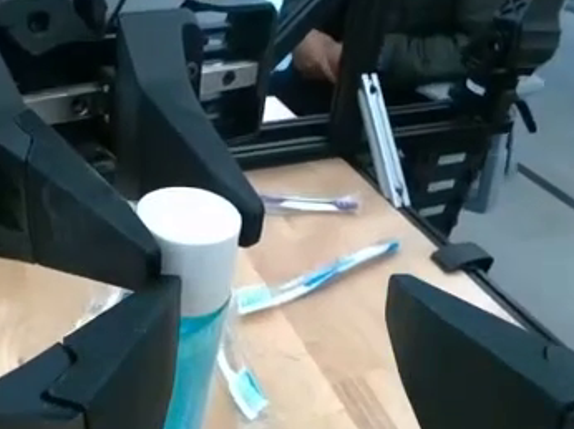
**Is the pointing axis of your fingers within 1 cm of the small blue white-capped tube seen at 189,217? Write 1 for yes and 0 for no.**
0

